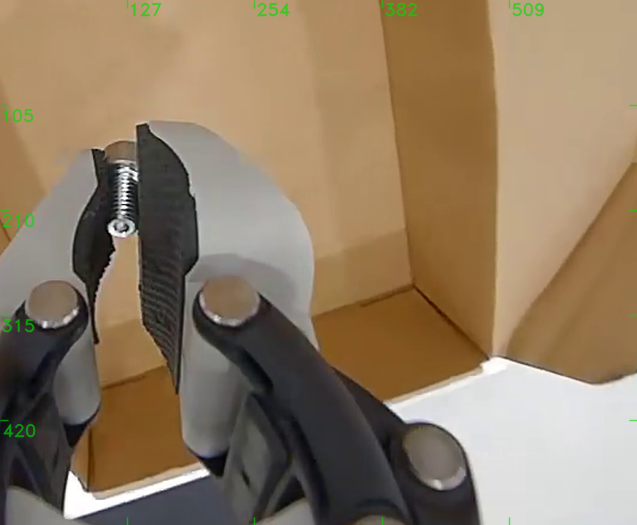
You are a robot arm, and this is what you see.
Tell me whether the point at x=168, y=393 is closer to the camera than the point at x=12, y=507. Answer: No
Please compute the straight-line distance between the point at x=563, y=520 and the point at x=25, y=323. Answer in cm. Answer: 258.5 cm
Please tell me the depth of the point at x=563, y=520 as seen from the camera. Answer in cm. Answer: 235.3 cm
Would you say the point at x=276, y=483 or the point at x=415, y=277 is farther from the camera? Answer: The point at x=415, y=277
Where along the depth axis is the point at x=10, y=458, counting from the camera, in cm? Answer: 6.7 cm
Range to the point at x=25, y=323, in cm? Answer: 8.0 cm
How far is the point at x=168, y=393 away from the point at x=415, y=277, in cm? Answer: 15.8 cm
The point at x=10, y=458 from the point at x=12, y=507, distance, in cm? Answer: 0.8 cm
